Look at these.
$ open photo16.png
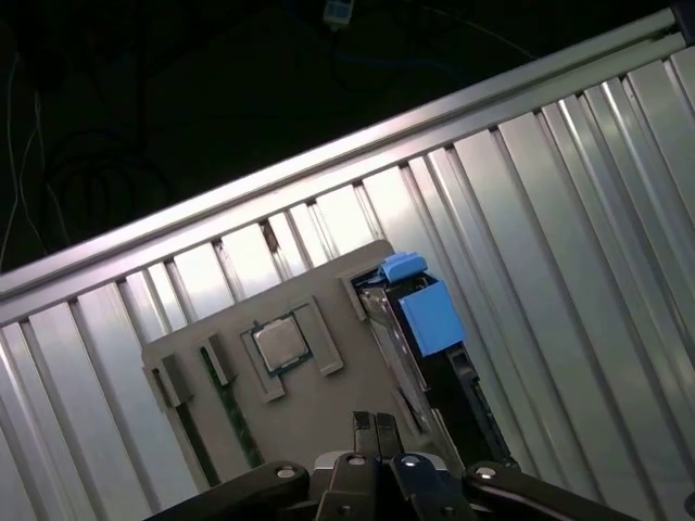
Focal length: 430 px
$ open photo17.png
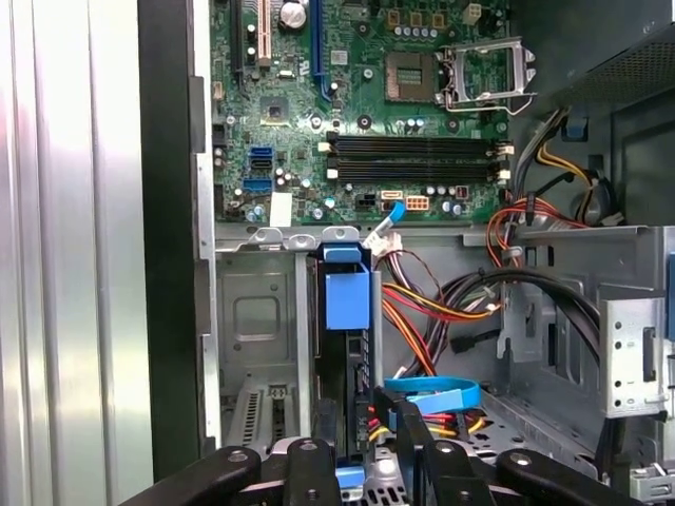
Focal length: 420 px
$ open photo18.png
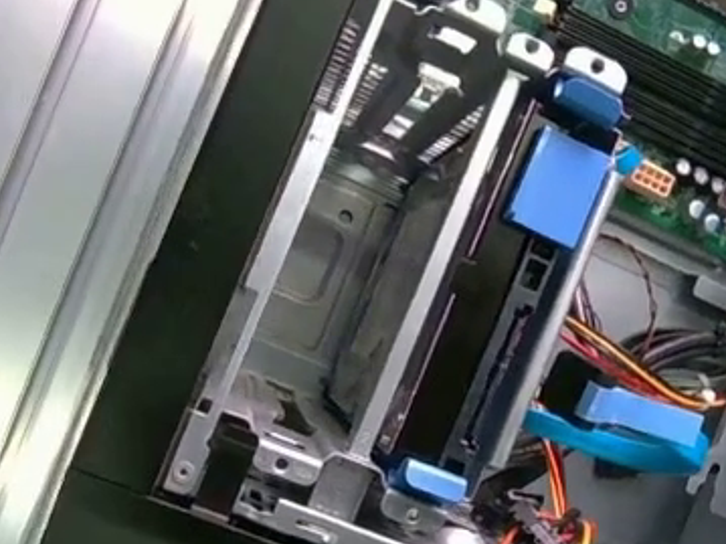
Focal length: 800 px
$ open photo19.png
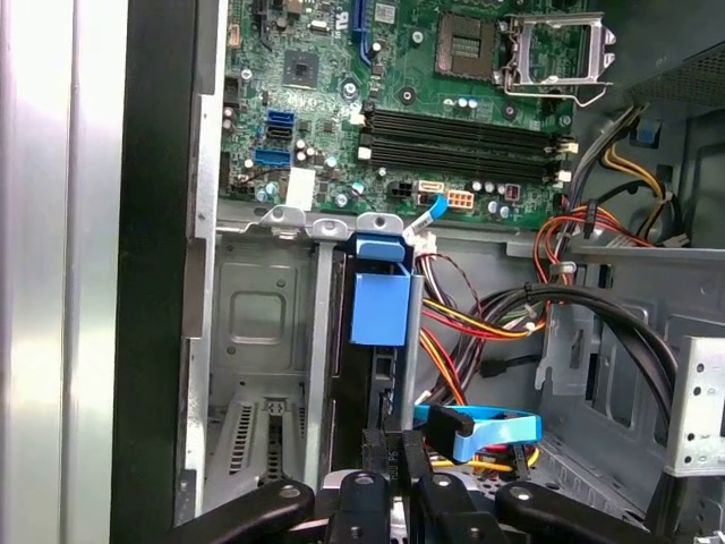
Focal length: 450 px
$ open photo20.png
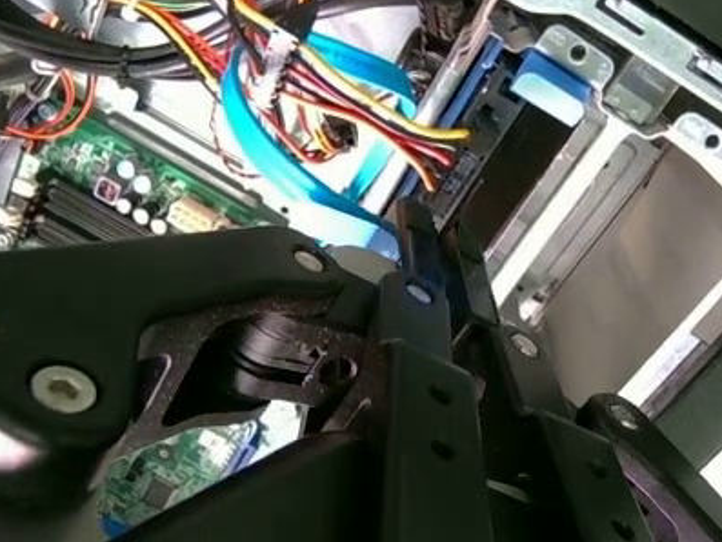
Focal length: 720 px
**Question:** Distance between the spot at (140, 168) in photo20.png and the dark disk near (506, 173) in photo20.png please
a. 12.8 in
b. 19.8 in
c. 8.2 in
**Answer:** c

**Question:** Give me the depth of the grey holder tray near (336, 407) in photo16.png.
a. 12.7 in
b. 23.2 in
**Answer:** a

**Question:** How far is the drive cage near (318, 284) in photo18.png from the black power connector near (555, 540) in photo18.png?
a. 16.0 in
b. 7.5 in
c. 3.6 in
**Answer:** b

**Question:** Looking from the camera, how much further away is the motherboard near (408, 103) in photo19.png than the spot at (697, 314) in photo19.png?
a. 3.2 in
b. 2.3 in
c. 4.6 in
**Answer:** a

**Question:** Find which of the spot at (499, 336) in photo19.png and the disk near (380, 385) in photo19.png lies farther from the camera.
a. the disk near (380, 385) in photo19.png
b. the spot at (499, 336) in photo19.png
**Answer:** b

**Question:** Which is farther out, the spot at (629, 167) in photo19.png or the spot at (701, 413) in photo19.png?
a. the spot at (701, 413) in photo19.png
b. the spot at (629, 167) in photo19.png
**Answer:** b

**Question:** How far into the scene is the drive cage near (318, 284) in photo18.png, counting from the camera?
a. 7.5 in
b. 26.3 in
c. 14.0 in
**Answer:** c

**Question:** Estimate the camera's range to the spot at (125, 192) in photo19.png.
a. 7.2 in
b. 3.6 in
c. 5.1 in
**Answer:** c

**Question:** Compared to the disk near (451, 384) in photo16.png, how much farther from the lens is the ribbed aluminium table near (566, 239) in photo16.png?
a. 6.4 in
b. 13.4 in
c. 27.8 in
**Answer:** a

